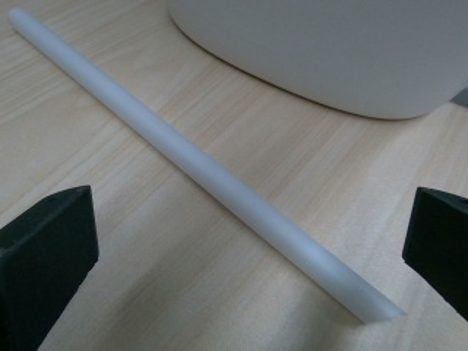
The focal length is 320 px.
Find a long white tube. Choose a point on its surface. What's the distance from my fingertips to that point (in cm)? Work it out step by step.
Where the fingertips would meet: at (251, 193), depth ≈ 11.2 cm
Long white tube: at (335, 277), depth ≈ 11.1 cm
Forward = object depth − fingertip depth = 11.1 − 11.2 = -0.1 cm
Right of the fingertips ≈ 3.0 cm
Down from the fingertips ≈ 2.9 cm
Total distance = √(forward² + right² + down²) = √((-0.1)² + 3.0² + 2.9²) = 4.2 cm
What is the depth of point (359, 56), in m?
0.133
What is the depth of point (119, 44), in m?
0.176
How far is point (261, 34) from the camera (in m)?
0.145
